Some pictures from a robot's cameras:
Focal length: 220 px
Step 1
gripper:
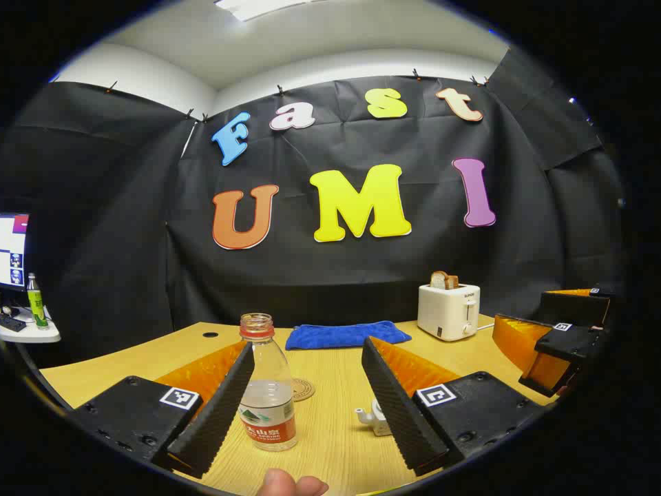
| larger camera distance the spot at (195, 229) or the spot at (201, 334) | spot at (195, 229) |
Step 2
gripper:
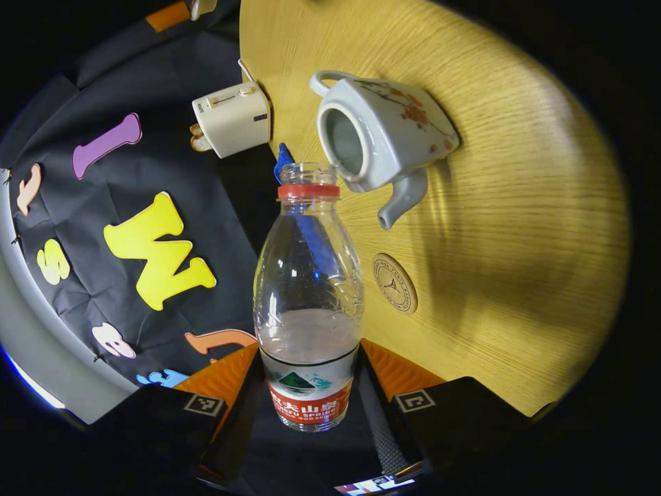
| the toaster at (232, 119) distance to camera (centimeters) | 30 |
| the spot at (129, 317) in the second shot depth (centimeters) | 48 |
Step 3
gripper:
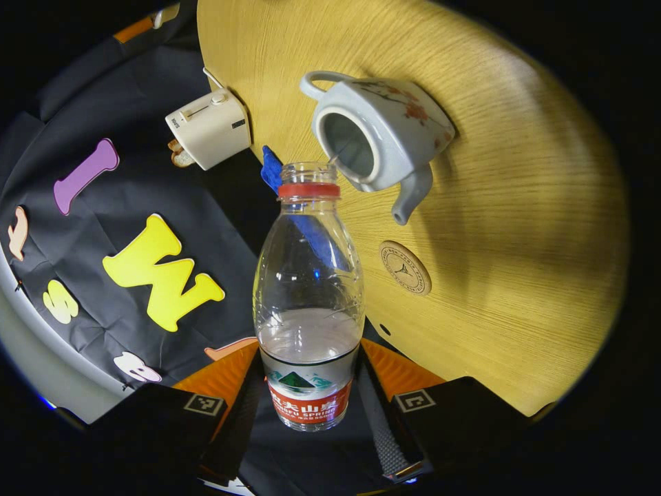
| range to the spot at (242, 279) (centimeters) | 56 |
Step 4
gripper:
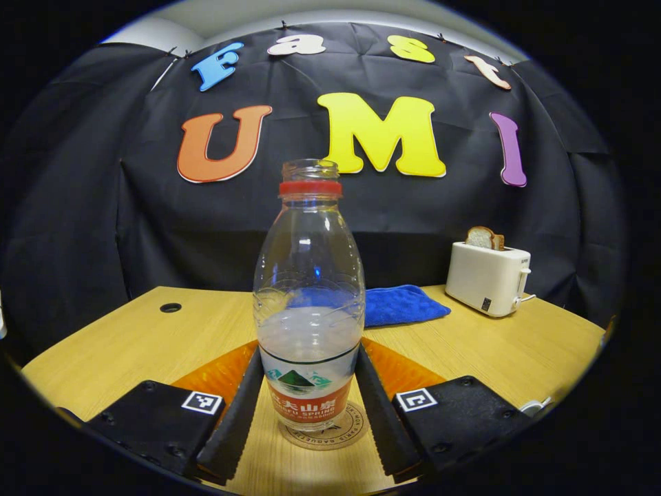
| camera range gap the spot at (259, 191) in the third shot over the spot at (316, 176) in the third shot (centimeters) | 45 |
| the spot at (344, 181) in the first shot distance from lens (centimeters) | 72 |
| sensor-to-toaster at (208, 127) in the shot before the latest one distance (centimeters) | 28 |
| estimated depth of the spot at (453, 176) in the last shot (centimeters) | 50 |
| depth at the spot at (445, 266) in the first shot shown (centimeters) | 67 |
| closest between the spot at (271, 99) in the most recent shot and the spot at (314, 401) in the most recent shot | spot at (314, 401) in the most recent shot |
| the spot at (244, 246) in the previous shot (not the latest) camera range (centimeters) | 54 |
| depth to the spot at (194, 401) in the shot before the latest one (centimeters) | 5 |
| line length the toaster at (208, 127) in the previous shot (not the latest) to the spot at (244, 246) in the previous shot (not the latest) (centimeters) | 35 |
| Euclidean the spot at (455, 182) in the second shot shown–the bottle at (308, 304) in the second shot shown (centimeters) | 14 |
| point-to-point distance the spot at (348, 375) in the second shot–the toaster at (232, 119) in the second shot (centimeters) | 43 |
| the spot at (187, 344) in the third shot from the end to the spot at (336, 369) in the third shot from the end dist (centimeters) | 75 |
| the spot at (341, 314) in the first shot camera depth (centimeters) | 68 |
